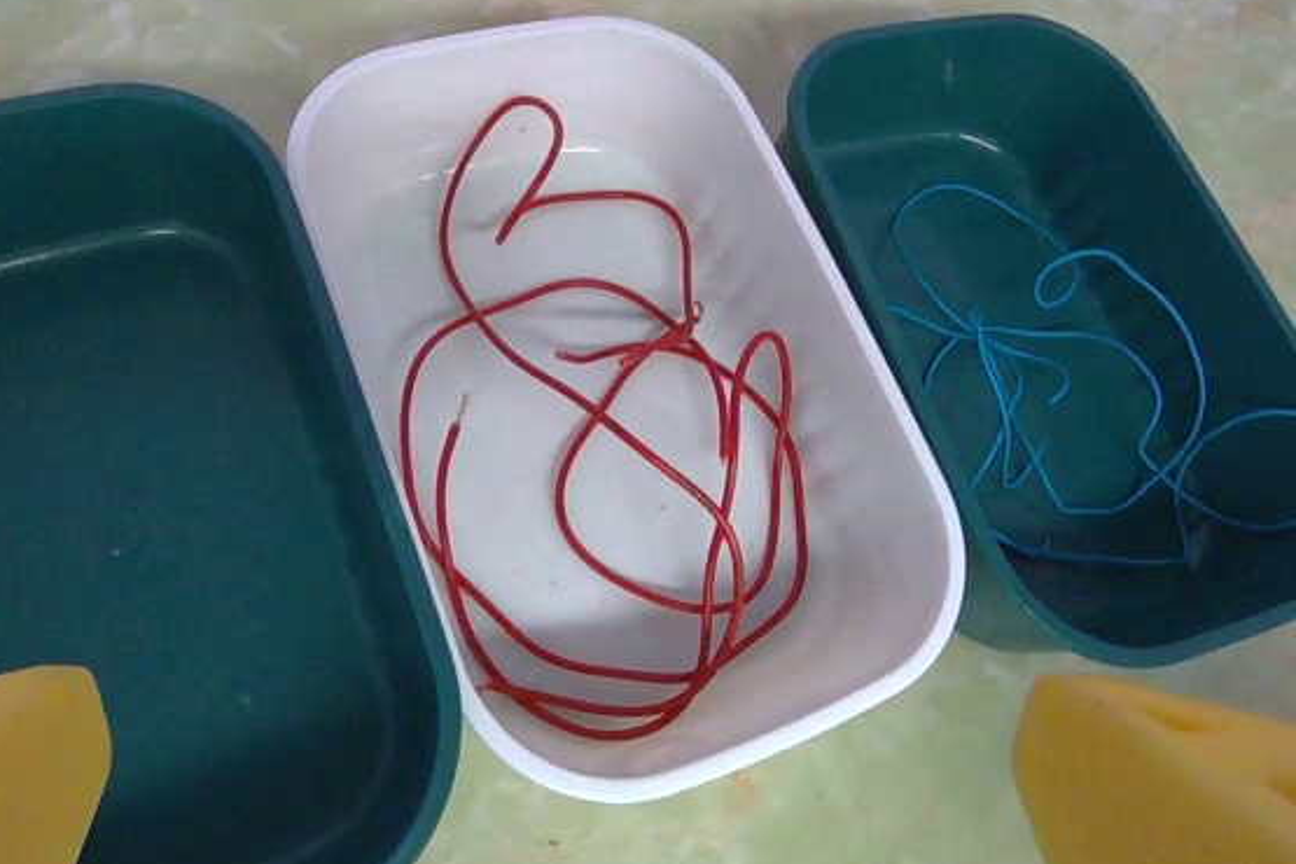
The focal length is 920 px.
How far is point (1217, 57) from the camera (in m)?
0.491
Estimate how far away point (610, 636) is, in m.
0.308
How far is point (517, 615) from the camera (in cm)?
30.4
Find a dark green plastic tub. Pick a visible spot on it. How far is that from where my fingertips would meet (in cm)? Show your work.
Where the fingertips would meet: at (559, 662), depth ≈ 9.5 cm
Dark green plastic tub: at (900, 85), depth ≈ 38.2 cm
Forward = object depth - fingertip depth = 38.2 - 9.5 = 28.7 cm
Right of the fingertips ≈ 14.6 cm
Down from the fingertips ≈ -15.1 cm
Distance = sqrt(forward^2 + right^2 + down^2) = sqrt(28.7^2 + 14.6^2 + (-15.1)^2) = 35.6 cm
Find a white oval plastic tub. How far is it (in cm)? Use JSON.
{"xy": [736, 166], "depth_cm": 33.4}
